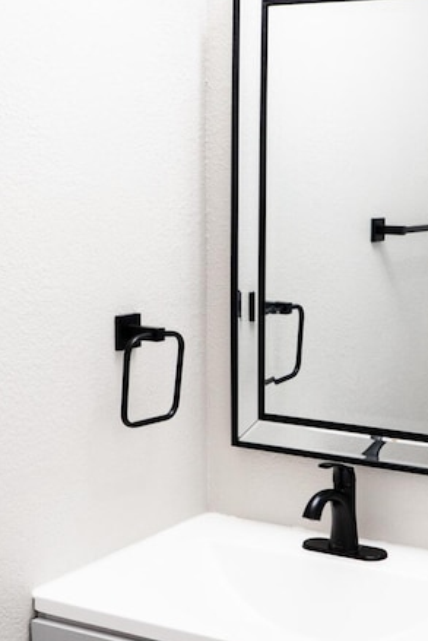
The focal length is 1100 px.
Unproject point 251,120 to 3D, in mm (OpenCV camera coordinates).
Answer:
(68, -348, 1953)

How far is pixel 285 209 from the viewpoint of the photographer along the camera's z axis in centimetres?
194

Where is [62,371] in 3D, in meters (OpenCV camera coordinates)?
(-0.23, 0.08, 1.71)

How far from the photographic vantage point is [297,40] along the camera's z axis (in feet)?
6.22

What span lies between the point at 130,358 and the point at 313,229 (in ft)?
1.28

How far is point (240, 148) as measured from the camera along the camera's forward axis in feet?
6.46

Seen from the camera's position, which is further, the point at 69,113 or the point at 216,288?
the point at 216,288

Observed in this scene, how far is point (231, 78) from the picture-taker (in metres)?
1.98

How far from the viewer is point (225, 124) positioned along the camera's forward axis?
2.00 metres

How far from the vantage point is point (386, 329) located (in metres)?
1.86

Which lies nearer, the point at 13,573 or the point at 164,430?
the point at 13,573

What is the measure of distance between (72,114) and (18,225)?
206mm

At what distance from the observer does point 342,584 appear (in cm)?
177

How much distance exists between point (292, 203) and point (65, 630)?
81 cm

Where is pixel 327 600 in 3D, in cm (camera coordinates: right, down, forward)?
(19, 46, 177)

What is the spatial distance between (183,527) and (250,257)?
508mm

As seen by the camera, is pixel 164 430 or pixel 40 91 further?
pixel 164 430

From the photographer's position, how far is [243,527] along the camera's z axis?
2.00m

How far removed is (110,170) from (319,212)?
1.22 ft

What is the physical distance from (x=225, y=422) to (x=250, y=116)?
1.84 feet

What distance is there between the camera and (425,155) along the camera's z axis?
5.87 ft
